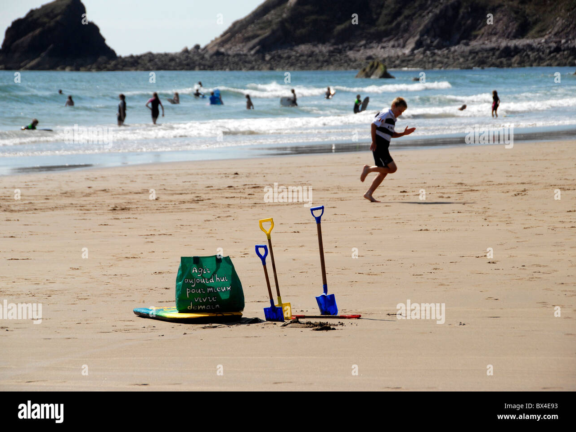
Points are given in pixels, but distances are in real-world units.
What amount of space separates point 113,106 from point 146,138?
43.1ft

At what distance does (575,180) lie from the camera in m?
10.9

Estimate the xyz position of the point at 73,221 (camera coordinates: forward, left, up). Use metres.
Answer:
(8.55, 2.72, -0.07)

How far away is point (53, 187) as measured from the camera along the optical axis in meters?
11.2

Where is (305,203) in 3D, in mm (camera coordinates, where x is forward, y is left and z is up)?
(9570, -246, 182)

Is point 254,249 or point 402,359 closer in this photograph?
point 402,359

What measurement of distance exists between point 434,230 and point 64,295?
4151 millimetres

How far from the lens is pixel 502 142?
1745cm

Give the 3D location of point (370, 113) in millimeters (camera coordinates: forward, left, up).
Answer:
(29187, -3557, 4454)

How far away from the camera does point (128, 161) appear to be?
14.8m

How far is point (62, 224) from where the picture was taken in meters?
8.34

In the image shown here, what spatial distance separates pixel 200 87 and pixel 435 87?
24984 mm

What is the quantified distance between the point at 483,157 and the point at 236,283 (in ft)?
35.5

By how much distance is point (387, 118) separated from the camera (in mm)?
9734

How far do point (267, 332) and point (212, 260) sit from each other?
0.69 meters

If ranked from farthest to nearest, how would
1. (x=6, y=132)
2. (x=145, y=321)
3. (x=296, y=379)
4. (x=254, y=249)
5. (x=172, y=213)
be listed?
(x=6, y=132) → (x=172, y=213) → (x=254, y=249) → (x=145, y=321) → (x=296, y=379)

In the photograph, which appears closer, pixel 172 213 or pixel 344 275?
pixel 344 275

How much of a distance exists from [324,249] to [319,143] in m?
12.1

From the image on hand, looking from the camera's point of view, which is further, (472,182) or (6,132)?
(6,132)

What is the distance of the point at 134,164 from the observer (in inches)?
563

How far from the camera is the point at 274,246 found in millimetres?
6973

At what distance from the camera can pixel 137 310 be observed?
475 centimetres

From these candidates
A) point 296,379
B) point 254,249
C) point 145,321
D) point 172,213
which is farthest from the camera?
point 172,213
